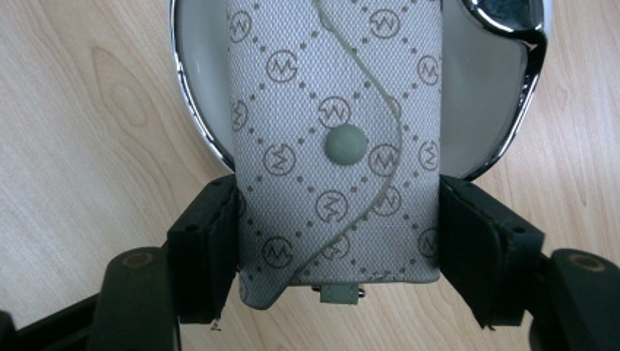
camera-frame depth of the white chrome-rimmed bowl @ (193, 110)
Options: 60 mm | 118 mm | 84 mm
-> 118 mm
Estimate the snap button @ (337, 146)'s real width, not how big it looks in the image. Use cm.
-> 1.1 cm.
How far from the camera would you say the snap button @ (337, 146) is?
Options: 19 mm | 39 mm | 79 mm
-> 79 mm
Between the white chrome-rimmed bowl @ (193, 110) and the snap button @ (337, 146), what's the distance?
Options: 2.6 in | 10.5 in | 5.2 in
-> 2.6 in
